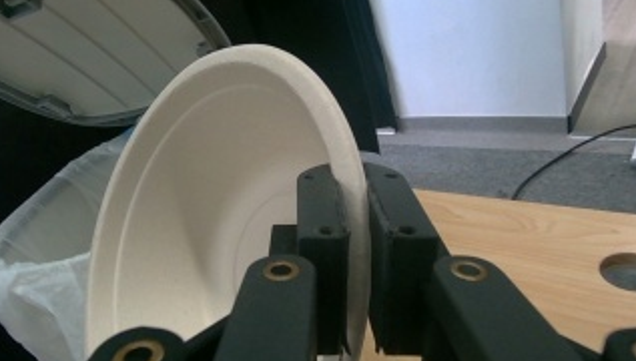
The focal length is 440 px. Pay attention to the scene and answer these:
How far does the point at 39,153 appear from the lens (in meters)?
1.137

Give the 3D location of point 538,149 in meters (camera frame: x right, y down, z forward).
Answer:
(0.841, -0.119, 1.669)

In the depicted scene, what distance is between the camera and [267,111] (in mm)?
176

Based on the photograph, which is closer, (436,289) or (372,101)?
(436,289)

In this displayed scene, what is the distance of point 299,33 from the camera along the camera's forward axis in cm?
154.1

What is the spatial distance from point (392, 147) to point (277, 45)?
74.4 centimetres

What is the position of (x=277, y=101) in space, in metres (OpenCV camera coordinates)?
(-0.016, -0.031, 0.171)

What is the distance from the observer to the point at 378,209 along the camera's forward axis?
0.285 ft

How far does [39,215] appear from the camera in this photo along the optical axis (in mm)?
338

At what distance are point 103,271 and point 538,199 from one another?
1.489 metres

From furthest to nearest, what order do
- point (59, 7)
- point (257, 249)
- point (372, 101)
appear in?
1. point (372, 101)
2. point (59, 7)
3. point (257, 249)

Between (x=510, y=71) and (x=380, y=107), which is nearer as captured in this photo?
(x=510, y=71)

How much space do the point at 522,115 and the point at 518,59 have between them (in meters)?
0.235

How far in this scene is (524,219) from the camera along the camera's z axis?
501mm

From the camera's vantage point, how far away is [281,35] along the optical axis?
1576mm

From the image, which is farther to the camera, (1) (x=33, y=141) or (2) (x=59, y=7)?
(1) (x=33, y=141)

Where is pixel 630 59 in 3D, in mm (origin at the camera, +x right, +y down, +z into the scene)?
(1453, -564, 2029)

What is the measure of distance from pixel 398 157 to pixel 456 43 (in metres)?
0.531

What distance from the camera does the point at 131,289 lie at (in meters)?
0.190

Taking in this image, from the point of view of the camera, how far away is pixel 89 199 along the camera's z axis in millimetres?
383

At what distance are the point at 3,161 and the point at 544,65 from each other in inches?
69.03

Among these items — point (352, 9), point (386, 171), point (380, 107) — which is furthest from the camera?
point (380, 107)

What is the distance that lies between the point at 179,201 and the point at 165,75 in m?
0.199
